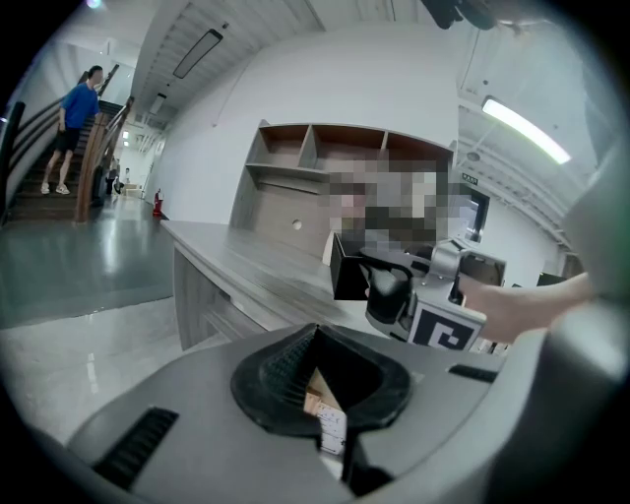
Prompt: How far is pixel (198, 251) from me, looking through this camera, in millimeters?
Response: 315 mm

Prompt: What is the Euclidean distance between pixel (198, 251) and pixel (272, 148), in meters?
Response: 0.713 m

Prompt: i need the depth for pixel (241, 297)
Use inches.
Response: 12.5 in

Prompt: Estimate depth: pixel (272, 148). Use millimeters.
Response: 722 mm

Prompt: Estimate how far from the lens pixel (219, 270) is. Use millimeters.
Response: 278 mm

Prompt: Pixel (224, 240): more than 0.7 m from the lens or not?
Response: No

